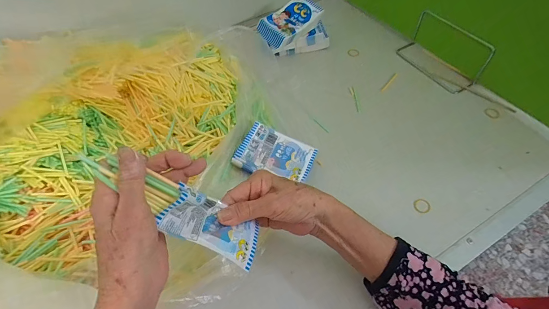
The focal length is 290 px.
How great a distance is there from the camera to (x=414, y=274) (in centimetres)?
28.9

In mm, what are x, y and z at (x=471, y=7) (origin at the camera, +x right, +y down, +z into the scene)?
(343, -256, 501)

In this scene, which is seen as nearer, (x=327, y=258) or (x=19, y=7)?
(x=327, y=258)

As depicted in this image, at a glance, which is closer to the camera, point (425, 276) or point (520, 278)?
point (425, 276)

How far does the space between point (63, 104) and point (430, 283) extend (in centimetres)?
55.5

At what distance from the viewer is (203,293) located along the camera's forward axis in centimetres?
31.9

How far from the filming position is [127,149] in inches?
9.58

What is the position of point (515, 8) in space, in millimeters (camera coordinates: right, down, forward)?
(321, -194, 384)

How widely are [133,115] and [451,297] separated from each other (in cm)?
49.8

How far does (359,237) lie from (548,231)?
0.932 metres

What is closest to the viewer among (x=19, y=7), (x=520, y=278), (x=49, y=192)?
(x=49, y=192)

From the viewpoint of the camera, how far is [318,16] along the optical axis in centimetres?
54.5

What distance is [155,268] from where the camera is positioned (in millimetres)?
228

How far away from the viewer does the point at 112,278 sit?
0.681 ft

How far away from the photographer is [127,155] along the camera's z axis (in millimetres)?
242

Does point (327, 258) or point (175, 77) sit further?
point (175, 77)

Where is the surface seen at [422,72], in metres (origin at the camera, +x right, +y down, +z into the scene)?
(0.286, -0.159, 0.556)

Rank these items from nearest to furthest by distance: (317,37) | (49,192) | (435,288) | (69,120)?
1. (435,288)
2. (49,192)
3. (69,120)
4. (317,37)

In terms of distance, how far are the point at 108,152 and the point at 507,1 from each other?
622 millimetres

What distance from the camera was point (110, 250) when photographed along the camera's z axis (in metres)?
0.211

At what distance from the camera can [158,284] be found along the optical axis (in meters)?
0.237

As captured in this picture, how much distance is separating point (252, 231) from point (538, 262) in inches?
37.84

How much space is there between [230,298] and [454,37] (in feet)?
1.893
